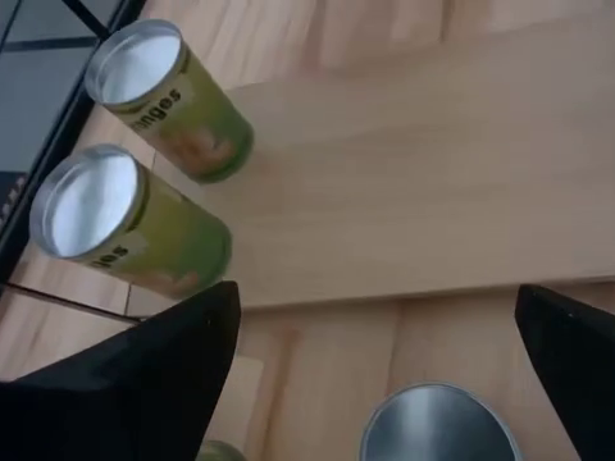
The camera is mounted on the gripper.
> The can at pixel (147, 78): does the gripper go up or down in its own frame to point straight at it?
up
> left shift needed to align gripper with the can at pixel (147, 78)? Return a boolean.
true
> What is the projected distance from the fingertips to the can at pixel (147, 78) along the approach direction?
171 mm
